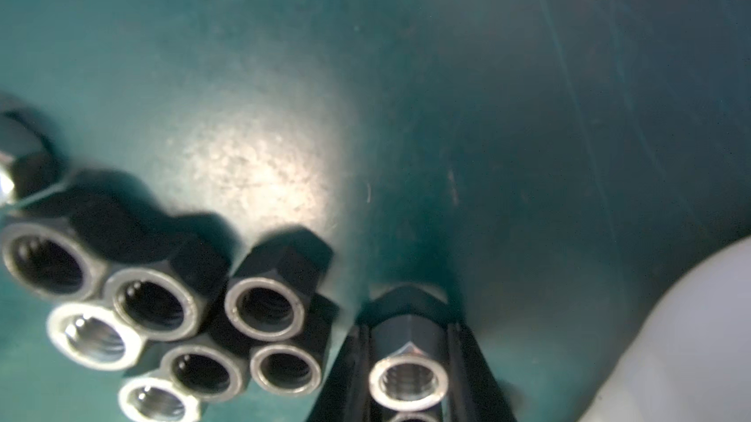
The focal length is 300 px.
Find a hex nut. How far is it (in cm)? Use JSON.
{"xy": [273, 284], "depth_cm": 7.4}
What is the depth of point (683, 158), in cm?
7.4
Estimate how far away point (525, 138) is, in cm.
7.2
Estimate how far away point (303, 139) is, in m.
0.073
